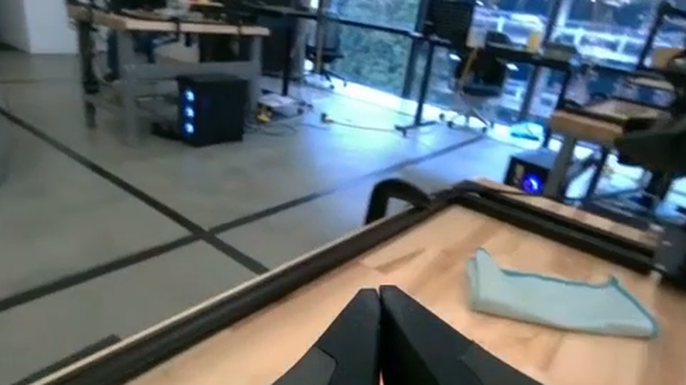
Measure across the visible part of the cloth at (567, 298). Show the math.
Real span ~ 20.9 cm
Edges: (468, 278), (652, 316)
Span in the image = sqrt((652 - 468)**2 + (316 - 278)**2) = 188 px
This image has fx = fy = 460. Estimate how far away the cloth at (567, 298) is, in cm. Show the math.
Depth = focal length * real span / span in the image = 460 * 20.9 / 188 = 51.1 cm
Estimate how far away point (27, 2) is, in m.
4.447
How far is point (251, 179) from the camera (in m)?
2.860
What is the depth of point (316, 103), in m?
4.728
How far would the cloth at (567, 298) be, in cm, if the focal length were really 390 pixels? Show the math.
Depth = focal length * real span / span in the image = 390 * 20.9 / 188 = 43.4 cm
